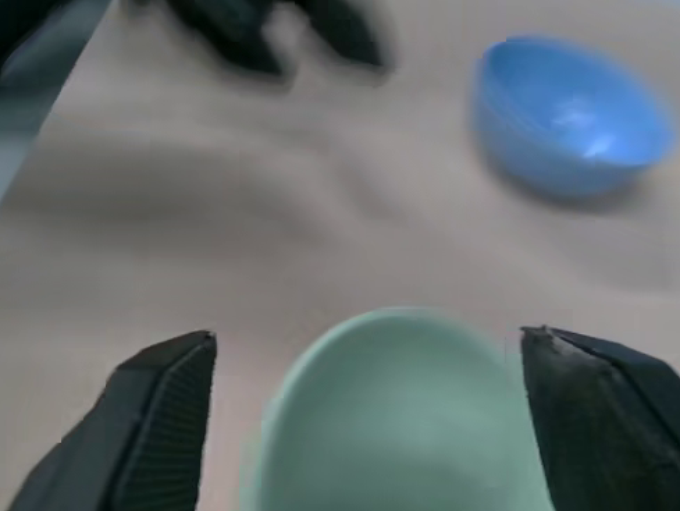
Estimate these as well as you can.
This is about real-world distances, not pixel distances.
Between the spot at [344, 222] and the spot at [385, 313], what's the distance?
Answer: Approx. 17.0 cm.
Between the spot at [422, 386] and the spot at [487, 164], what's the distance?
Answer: Approx. 25.3 cm.
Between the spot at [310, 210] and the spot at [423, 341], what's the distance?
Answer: Approx. 16.6 cm.
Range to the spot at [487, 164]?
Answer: Approx. 39.2 cm.
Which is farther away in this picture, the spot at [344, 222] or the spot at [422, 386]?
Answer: The spot at [344, 222].
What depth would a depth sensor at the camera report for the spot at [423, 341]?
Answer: Approx. 17.0 cm.
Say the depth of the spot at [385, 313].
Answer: Approx. 15.8 cm.
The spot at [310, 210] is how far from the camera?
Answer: Approx. 32.2 cm.
